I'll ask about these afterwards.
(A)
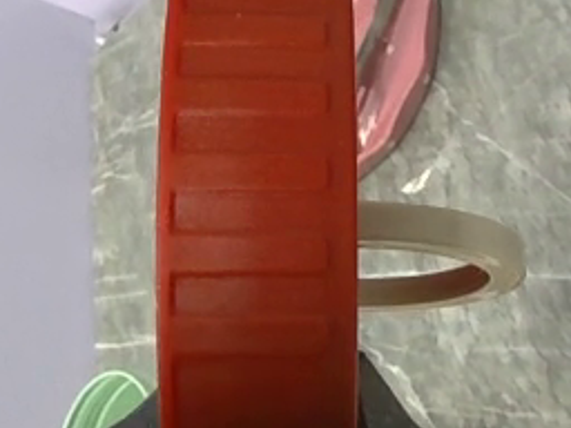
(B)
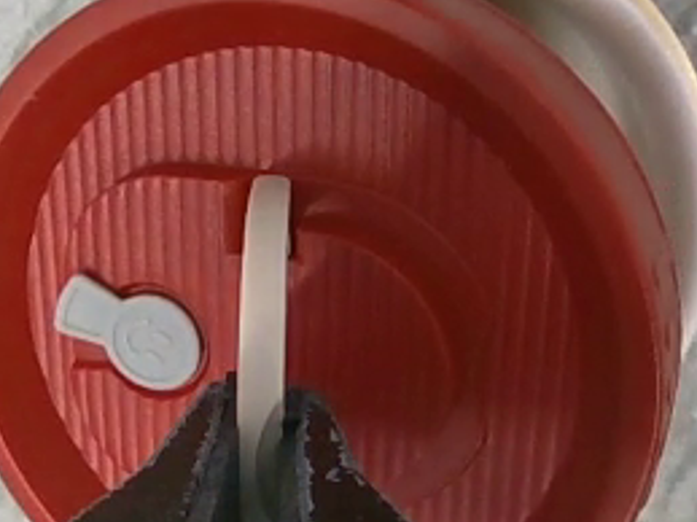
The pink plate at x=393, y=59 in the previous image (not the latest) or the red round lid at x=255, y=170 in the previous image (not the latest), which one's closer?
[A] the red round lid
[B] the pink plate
A
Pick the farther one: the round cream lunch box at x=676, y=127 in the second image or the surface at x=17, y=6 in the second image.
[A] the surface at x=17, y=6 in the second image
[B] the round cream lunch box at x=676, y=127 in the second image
A
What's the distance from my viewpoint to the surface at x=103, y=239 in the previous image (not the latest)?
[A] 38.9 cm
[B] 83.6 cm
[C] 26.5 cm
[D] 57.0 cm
B
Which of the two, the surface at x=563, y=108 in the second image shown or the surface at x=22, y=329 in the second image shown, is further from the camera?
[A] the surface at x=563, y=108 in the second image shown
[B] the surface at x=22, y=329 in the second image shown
B
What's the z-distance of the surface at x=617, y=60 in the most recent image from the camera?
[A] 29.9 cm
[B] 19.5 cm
B
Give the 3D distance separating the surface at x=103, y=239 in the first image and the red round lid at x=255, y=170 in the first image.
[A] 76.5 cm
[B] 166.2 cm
A
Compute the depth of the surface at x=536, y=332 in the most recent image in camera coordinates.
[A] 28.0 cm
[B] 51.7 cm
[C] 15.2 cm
C
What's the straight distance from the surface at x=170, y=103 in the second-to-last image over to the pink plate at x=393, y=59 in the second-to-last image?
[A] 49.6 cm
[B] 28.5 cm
A
